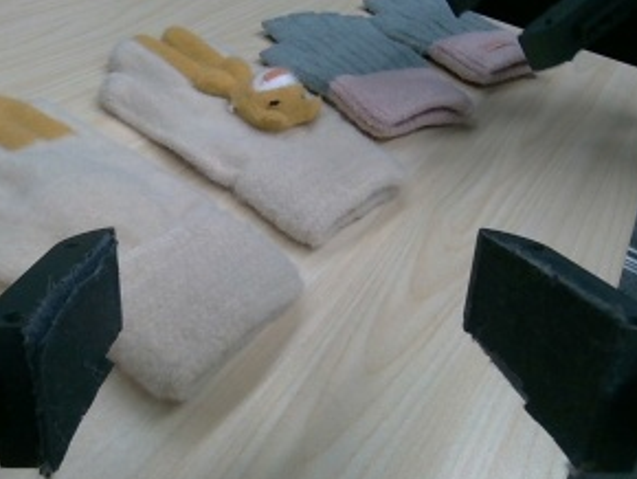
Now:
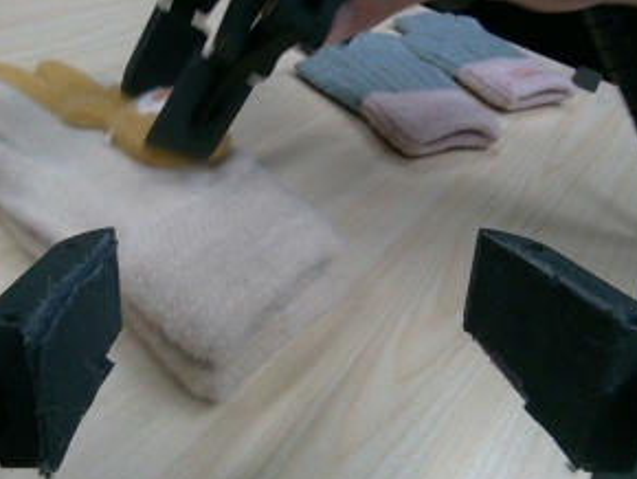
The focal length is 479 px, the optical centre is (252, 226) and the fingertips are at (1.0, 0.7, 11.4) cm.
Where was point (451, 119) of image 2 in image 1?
[421, 98]
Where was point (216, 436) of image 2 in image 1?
[178, 440]
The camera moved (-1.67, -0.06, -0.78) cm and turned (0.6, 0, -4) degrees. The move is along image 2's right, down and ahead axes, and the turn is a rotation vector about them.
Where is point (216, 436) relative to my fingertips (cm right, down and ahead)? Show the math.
In image 1: (178, 440)
Lens distortion: small
Corrected for the turn = (178, 440) rotated by (-0.6, 0, 4) degrees = (163, 440)
Shift in x = 163 − 216 = -53 px
Pixels from centre = 163 − 252 = -89 px
Depth = (focal length × move right − pixels from centre × move ahead) / shift = (479 × (-1.67) − (-89) × (-0.78)) / (-53) = (-799.93 − 69.42) / (-53) = -869.35 / (-53) = 16.4 cm
Right of the camera = (x − centre x) × depth / focal length = (216 − 252) × 16.4 / 479 = -1.2 cm
Down from the camera = (y − centre y) × depth / focal length = (436 − 226) × 16.4 / 479 = 7.2 cm
From the fingertips = (right, down, depth) − fingertips = (-1.2, 7.2, 16.4) − (1.0, 0.7, 11.4) = (-2.2, 6.5, 5.0) cm
If I closed now, would that point be between the fingertips? no
